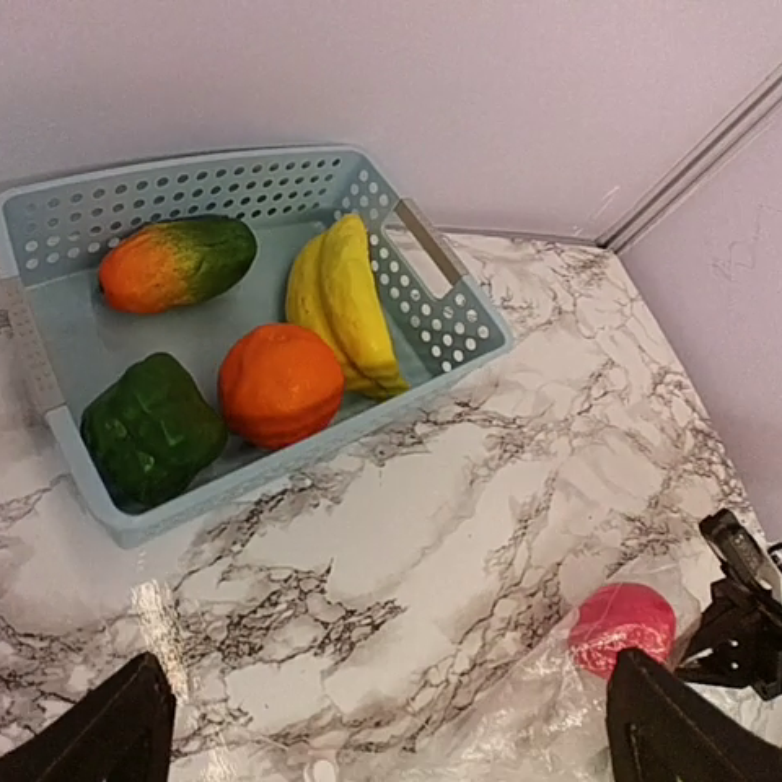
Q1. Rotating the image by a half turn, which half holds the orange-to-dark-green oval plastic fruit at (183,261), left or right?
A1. Right.

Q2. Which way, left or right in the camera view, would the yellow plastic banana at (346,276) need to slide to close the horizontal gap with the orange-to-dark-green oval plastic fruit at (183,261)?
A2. Left.

